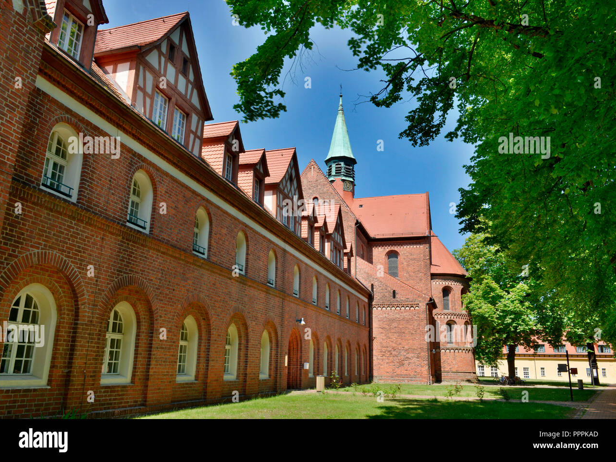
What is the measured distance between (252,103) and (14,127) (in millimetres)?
4007

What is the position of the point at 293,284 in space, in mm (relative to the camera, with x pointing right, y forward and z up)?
(-713, 21954, -2656)

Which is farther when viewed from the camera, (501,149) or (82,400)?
(501,149)

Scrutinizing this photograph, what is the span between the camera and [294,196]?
22.4m

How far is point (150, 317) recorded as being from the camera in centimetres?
1093

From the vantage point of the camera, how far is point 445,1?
9.69 m

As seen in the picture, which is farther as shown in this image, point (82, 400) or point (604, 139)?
point (82, 400)

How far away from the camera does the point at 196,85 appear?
47.3ft

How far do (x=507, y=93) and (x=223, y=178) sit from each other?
8749 millimetres

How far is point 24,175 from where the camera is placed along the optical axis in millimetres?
7673

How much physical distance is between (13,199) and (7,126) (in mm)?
1198

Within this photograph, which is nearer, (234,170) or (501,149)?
(501,149)

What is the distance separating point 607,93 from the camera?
7210 millimetres

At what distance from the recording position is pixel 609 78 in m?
7.12

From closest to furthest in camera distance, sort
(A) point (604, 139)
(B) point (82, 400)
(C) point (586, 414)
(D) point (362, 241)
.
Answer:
1. (A) point (604, 139)
2. (B) point (82, 400)
3. (C) point (586, 414)
4. (D) point (362, 241)

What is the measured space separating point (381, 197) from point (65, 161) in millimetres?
41035

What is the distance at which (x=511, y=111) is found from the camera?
10.4 meters

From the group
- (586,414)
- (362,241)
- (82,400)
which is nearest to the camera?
(82,400)

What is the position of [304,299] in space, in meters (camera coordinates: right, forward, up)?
(-0.19, 22.44, -3.50)

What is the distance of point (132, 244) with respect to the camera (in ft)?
33.9

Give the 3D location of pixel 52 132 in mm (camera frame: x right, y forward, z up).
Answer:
(-5080, 8732, 1956)

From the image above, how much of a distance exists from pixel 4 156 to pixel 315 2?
5.69 metres

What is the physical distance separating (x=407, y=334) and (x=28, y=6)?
33.7 metres
